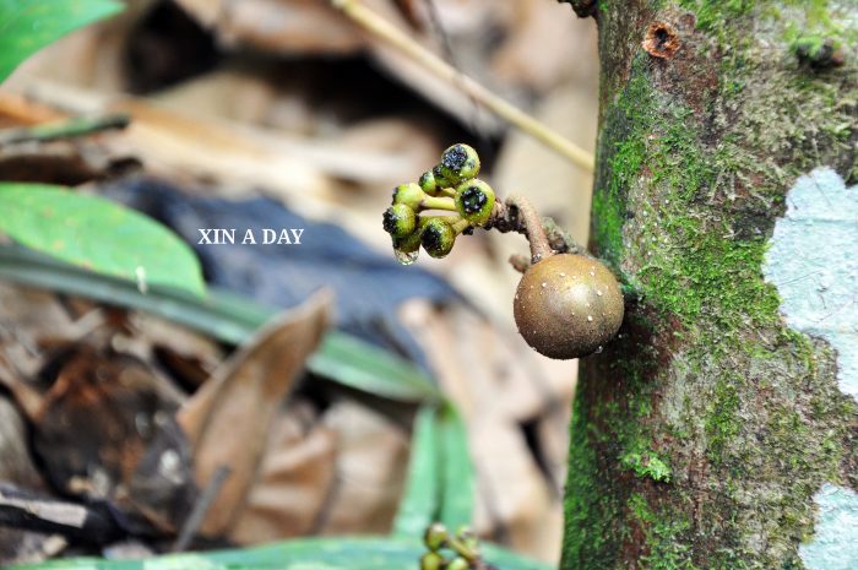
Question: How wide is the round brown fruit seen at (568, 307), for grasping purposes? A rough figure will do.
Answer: 2 centimeters

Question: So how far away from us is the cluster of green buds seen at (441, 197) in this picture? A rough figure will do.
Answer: 29 centimeters

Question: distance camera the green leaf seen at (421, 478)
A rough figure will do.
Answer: 48 centimeters

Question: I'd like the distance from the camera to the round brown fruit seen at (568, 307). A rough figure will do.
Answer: 28 centimeters

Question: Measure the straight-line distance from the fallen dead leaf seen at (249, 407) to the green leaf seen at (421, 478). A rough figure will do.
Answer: 7 centimeters

